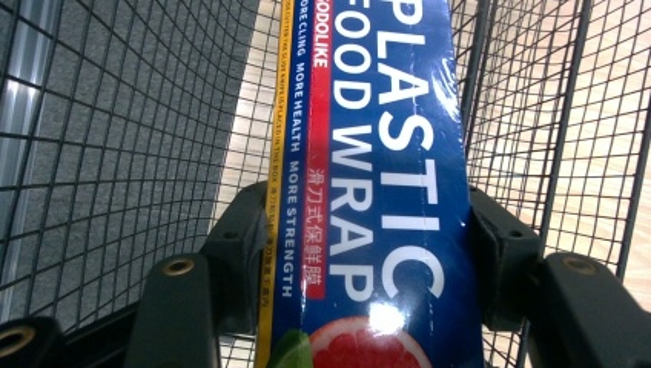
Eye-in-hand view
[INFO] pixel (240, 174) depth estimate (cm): 28.5
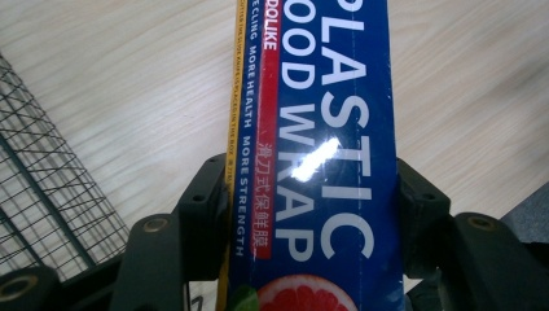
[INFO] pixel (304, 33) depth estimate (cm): 9.2
